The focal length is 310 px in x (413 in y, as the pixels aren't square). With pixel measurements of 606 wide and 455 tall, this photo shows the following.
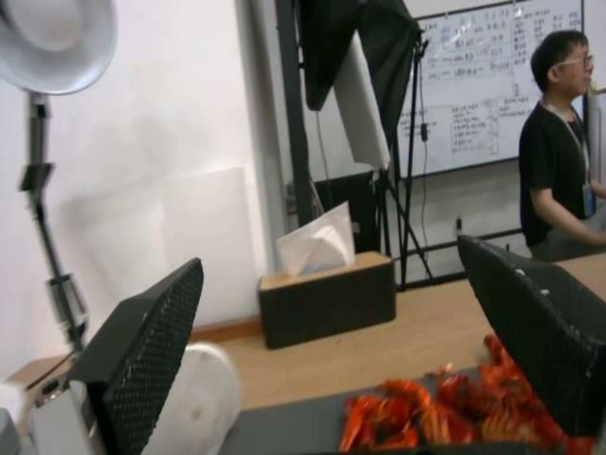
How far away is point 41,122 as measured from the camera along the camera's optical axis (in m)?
0.377

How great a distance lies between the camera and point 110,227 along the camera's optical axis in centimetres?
60.2

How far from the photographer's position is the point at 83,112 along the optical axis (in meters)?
0.579

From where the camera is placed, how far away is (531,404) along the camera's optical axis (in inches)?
10.83

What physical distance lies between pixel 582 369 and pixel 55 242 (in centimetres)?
77.1

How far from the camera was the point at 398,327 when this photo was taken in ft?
1.642

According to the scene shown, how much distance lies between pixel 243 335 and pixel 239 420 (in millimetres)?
208

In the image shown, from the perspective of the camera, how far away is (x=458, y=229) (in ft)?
8.580

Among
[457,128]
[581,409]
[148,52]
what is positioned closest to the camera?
[581,409]

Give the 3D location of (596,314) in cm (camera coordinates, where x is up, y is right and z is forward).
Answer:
(-1.5, 7.1, 7.3)

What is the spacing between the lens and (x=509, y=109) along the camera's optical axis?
2319 mm

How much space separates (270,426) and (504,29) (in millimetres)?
2763

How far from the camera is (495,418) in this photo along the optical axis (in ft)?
0.872

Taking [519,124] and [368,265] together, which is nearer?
[368,265]

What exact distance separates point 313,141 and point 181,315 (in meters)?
2.492

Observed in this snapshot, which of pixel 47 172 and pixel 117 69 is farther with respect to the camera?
pixel 117 69

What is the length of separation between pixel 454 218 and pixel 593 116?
112.6cm

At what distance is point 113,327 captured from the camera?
0.083 m

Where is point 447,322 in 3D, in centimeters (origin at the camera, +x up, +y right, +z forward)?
(-11.0, 23.1, 48.7)

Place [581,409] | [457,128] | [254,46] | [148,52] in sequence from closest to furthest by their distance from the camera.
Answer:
[581,409]
[148,52]
[254,46]
[457,128]

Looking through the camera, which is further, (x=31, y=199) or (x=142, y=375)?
(x=31, y=199)

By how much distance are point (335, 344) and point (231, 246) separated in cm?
22.1

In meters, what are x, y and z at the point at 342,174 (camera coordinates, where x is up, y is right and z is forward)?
(0.347, 0.338, 2.570)
